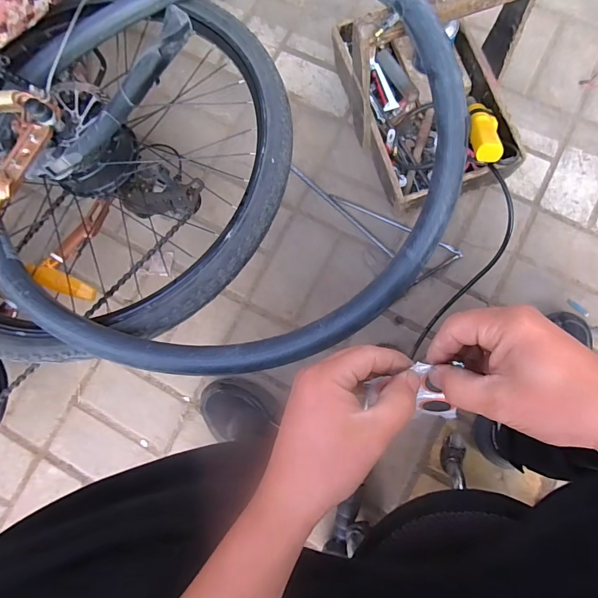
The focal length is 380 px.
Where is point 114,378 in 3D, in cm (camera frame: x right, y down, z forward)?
(-33.4, 14.3, 75.8)

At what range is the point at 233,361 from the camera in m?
0.451

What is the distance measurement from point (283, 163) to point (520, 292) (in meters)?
0.457

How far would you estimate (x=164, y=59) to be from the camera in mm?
533

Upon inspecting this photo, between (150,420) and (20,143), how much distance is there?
18.96 inches

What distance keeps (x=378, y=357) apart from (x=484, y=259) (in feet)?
1.564

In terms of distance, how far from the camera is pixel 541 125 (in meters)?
0.643

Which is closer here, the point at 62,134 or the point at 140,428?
the point at 62,134

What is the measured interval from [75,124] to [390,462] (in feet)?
2.280

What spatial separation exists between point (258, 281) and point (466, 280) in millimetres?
377

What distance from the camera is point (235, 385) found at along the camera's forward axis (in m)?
0.665

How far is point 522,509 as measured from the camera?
37.0 cm

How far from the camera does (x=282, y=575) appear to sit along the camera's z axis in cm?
23.9

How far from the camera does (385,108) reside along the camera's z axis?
0.653 meters

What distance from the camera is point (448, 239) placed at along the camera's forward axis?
662 mm

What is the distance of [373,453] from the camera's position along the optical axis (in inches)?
9.12

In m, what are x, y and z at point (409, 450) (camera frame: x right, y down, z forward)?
(0.185, 0.247, 0.628)

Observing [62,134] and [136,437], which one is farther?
[136,437]

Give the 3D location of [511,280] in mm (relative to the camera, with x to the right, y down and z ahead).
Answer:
(377, -32, 633)

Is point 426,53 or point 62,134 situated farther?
point 62,134

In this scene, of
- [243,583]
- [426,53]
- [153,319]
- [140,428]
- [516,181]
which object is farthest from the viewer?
[140,428]

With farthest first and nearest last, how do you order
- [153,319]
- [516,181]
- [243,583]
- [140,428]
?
[140,428], [516,181], [153,319], [243,583]

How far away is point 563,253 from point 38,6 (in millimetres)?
899
